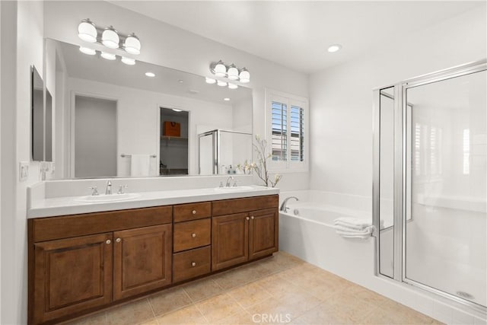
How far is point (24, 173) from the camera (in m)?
1.344
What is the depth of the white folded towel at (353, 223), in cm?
227.0
